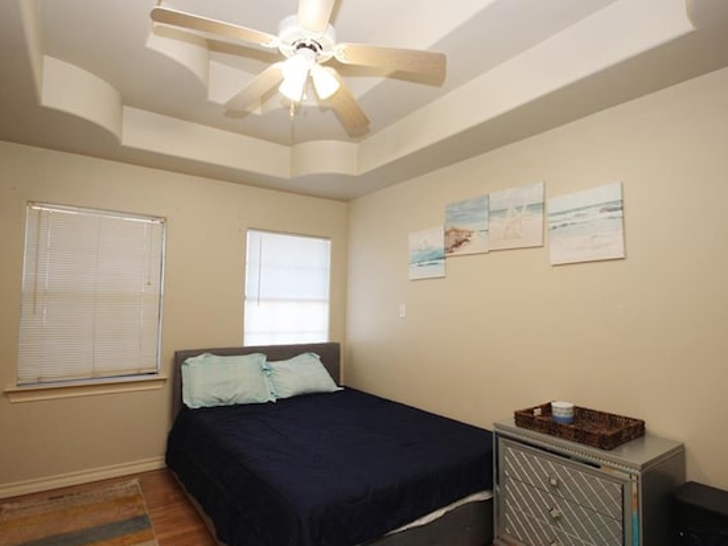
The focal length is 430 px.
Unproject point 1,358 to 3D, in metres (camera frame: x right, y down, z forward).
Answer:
(-2.42, 0.57, 3.03)

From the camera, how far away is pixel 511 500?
2.17 metres

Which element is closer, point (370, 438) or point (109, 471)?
point (370, 438)

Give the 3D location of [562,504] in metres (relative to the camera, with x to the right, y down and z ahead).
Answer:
(0.91, 1.06, 1.95)

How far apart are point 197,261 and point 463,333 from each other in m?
2.27

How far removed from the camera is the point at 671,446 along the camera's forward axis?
1900 millimetres

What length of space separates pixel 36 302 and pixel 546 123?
11.8ft

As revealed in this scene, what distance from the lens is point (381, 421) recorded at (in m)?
2.92

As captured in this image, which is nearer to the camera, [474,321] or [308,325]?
[474,321]

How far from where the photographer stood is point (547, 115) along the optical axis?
2.42 m

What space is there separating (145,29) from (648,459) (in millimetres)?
3061

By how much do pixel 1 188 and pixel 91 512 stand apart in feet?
7.24

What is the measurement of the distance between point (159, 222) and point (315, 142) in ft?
4.70

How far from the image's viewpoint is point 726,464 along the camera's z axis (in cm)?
181

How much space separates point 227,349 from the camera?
3.75m

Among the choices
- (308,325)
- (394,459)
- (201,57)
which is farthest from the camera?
(308,325)

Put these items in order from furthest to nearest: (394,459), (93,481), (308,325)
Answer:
(308,325)
(93,481)
(394,459)

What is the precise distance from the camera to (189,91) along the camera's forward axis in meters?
2.82

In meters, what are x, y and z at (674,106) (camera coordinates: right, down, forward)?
(1.52, -0.82, 2.04)

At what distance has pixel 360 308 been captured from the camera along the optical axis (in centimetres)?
428

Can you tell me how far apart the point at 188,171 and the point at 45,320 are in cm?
149

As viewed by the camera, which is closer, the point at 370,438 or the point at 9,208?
the point at 370,438

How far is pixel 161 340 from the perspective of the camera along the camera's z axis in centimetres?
356
